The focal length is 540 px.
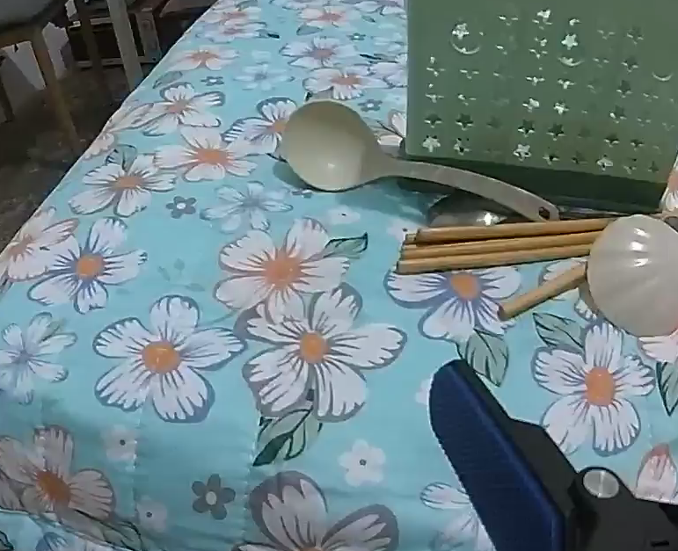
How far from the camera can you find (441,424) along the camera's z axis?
4.38 inches

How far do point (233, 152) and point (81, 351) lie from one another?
0.559 feet

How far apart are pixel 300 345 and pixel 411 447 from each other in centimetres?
6.7

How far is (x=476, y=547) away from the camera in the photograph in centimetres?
17.8

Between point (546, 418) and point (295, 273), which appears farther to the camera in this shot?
point (295, 273)

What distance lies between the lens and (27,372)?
215 mm

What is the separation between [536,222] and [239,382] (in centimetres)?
18.2

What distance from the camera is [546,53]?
9.92 inches

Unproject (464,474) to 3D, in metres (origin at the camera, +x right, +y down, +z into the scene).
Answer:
(0.026, 0.039, 0.100)

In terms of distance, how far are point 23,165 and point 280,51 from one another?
1.036m

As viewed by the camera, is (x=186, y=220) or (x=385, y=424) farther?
(x=186, y=220)

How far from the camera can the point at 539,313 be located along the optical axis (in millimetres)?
246

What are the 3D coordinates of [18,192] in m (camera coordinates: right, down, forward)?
(-0.747, -0.190, 1.103)

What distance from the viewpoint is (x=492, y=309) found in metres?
0.247

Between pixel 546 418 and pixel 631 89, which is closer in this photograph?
pixel 546 418

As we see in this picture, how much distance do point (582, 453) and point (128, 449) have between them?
0.183 metres

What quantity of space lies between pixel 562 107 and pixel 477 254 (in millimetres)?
98

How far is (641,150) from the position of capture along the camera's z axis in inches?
11.05

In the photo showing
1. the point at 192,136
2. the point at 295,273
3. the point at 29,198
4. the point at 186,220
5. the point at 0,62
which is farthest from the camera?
the point at 0,62

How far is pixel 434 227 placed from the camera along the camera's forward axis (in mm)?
288

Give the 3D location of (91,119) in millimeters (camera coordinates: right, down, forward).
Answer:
(-676, -433, 1337)

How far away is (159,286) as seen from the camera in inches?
10.05

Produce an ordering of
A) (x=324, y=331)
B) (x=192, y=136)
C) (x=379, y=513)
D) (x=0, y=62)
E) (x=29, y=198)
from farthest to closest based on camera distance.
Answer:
(x=0, y=62) → (x=29, y=198) → (x=192, y=136) → (x=324, y=331) → (x=379, y=513)
